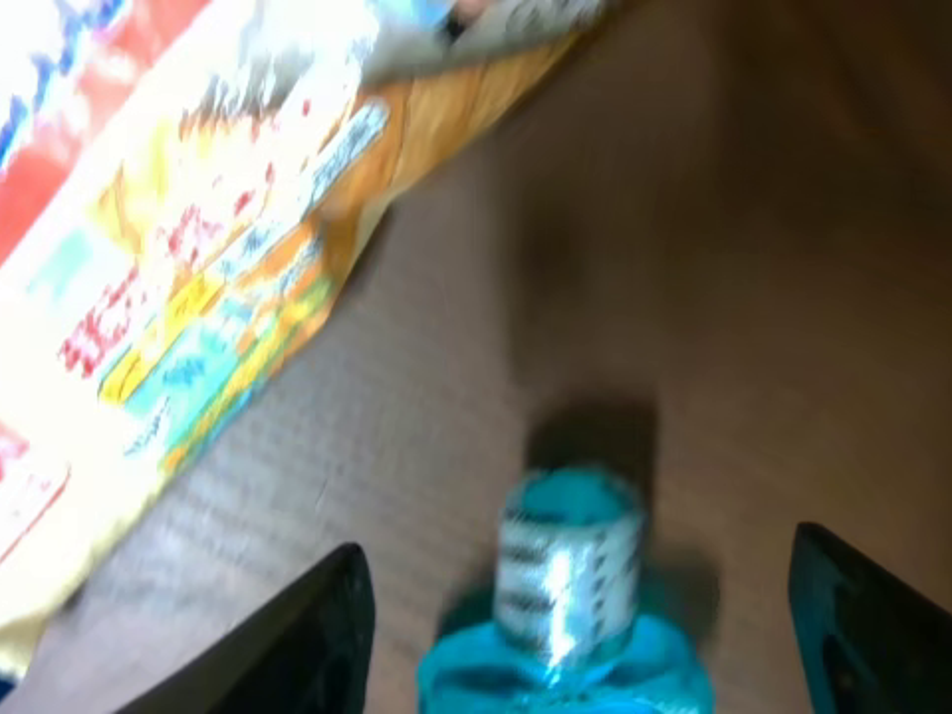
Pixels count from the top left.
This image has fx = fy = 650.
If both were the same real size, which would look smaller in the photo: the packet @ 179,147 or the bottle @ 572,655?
The bottle.
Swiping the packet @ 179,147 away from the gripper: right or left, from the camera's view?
Left.
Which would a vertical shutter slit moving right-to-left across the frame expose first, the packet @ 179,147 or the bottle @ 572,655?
The bottle.
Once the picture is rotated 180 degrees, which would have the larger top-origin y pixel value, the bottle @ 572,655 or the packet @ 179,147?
The packet.
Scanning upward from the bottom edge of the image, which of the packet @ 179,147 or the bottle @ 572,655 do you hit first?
The bottle.
